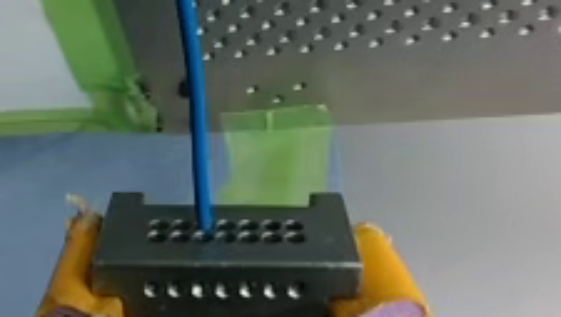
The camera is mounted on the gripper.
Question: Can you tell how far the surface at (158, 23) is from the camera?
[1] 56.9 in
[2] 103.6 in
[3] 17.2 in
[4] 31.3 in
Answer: 3

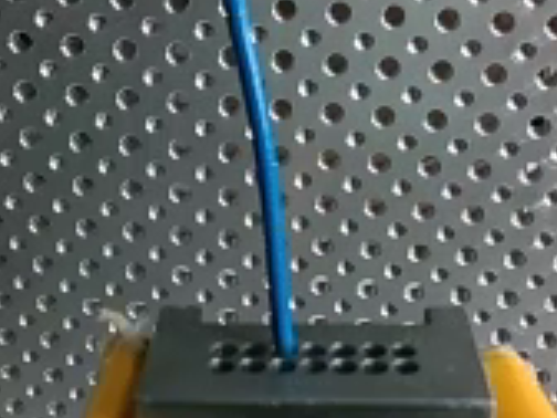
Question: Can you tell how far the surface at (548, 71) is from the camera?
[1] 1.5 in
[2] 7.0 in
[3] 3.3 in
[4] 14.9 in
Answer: 4

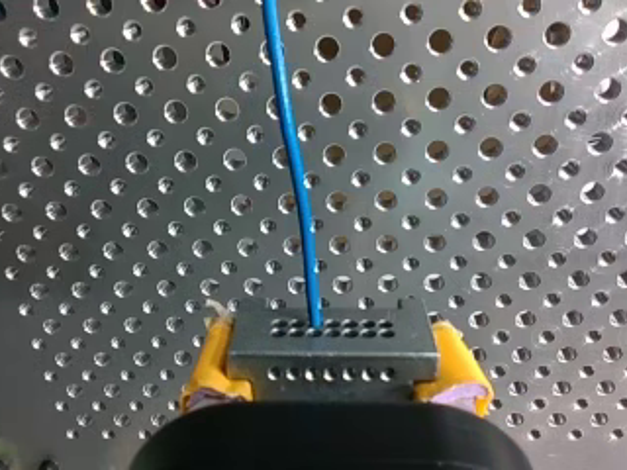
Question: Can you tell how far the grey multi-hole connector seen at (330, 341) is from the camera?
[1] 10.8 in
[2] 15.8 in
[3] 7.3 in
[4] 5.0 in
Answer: 4

